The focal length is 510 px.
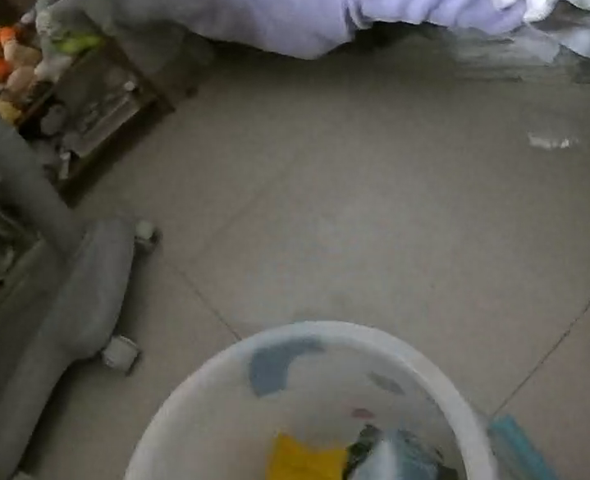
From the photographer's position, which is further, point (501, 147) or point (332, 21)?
point (332, 21)

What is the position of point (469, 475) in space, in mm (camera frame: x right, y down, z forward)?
(64, 81, 160)

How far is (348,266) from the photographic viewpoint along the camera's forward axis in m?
0.69

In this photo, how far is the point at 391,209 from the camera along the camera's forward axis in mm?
730

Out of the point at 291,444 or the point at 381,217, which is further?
the point at 381,217

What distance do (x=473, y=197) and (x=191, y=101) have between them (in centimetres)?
104.6

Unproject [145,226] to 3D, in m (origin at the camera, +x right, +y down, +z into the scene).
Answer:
(-0.299, -0.035, 1.002)

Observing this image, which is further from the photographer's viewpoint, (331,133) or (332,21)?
(331,133)

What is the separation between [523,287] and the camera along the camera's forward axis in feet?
1.77

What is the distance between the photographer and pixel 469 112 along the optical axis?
792 millimetres

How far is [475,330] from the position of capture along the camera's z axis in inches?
20.98

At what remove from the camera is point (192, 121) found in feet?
4.47

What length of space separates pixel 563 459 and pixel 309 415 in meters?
0.28

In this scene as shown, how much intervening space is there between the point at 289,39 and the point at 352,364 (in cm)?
84.4

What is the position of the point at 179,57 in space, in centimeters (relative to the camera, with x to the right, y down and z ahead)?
(-35.4, -60.4, 153.6)

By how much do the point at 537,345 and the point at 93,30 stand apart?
1.38m

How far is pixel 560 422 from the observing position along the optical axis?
41.9cm

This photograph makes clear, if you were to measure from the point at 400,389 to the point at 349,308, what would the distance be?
1.377ft

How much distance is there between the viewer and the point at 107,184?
1405 mm

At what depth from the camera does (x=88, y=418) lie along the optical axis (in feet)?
2.52

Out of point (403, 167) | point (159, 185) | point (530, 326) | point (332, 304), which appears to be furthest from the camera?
point (159, 185)

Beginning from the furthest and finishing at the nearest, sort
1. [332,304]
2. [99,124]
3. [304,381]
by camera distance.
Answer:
[99,124], [332,304], [304,381]

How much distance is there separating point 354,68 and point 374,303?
2.147 feet
